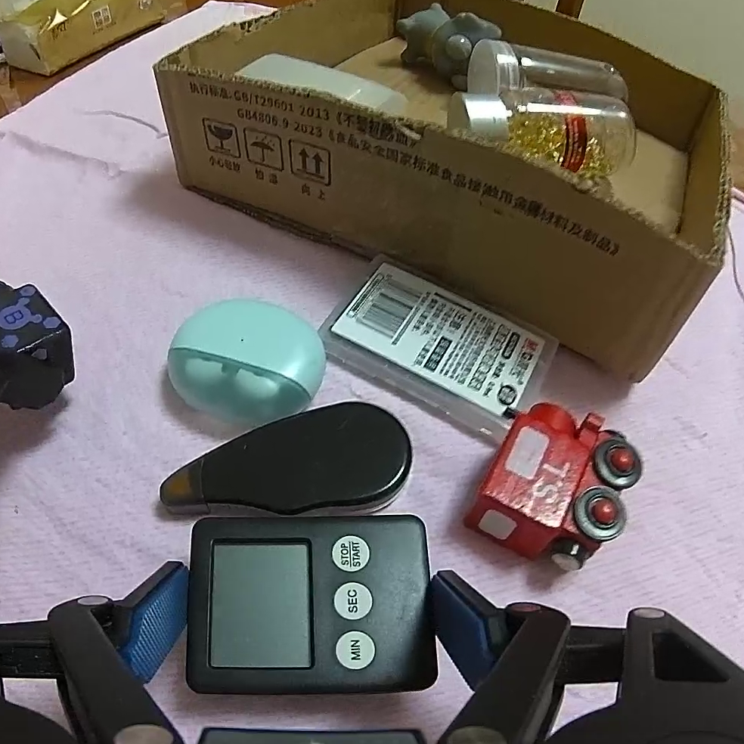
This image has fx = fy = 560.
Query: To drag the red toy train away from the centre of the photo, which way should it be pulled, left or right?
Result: right
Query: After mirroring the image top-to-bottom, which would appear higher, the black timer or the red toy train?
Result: the black timer
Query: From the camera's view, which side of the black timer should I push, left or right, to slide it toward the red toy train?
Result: left
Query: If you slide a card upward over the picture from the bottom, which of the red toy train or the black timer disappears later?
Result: the red toy train
